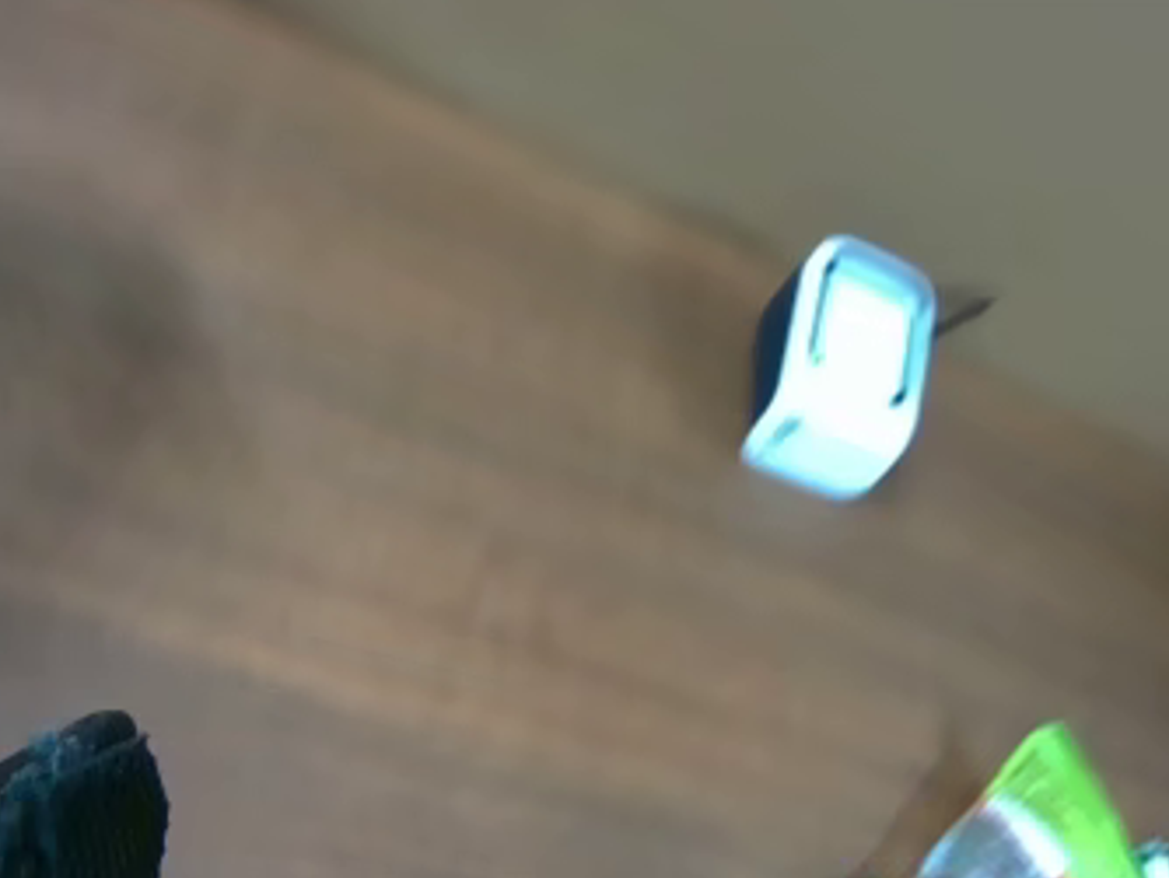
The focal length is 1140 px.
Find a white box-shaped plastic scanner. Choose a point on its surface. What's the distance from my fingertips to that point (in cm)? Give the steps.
Where the fingertips would meet: pixel (718, 772), depth ≈ 9.5 cm
White box-shaped plastic scanner: pixel (841, 355), depth ≈ 64.8 cm
Ahead = object depth - fingertip depth = 64.8 - 9.5 = 55.3 cm
Right of the fingertips ≈ 6.4 cm
Down from the fingertips ≈ -4.3 cm
Distance = √(ahead² + right² + down²) = √(55.3² + 6.4² + (-4.3)²) = 55.8 cm
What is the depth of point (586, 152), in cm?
73.0
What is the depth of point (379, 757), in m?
0.464
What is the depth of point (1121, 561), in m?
0.792
